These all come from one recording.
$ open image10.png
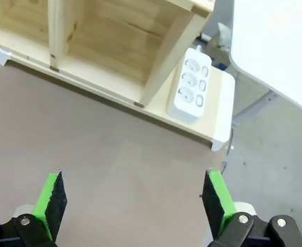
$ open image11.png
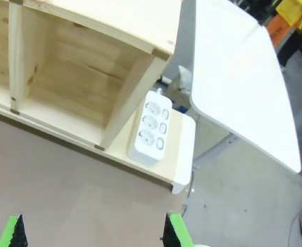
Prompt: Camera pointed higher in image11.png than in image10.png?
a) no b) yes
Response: b) yes

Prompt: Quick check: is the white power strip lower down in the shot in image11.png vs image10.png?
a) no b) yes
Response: b) yes

